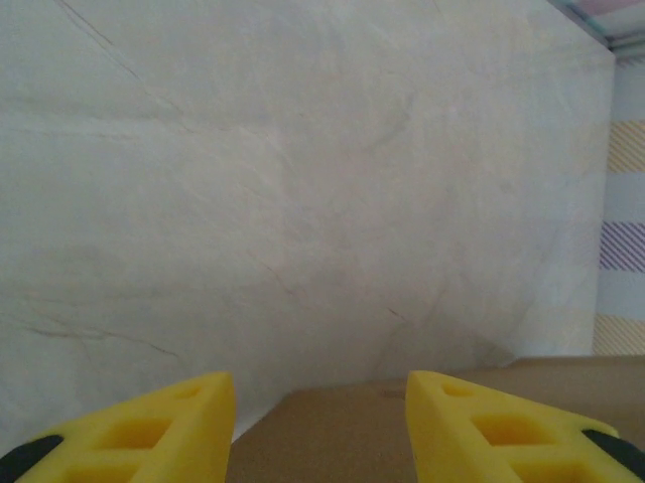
The point at <630, 296> is how far from the camera?
(a) 39.8 cm
(b) 70.6 cm
(c) 22.5 cm
(d) 12.7 cm

b

Can you tell how far the point at <429, 350> is from the camera?
(a) 48.5 cm
(b) 29.7 cm

b

Can you see whether the point at <394, 266> or the point at <489, 135> is farther from the camera?
(a) the point at <489, 135>
(b) the point at <394, 266>

a

What distance separates the point at <162, 230> from the camera?
(a) 14.9 cm
(b) 10.4 cm

a

